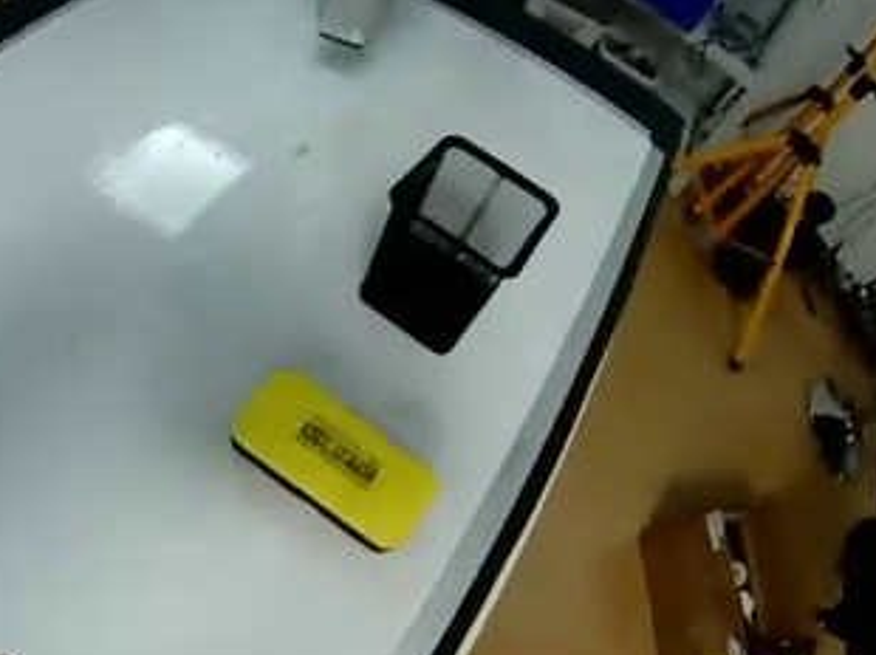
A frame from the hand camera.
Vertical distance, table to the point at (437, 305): 0.020 m
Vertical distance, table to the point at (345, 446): 0.027 m
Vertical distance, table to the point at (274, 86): 0.000 m
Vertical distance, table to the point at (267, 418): 0.025 m
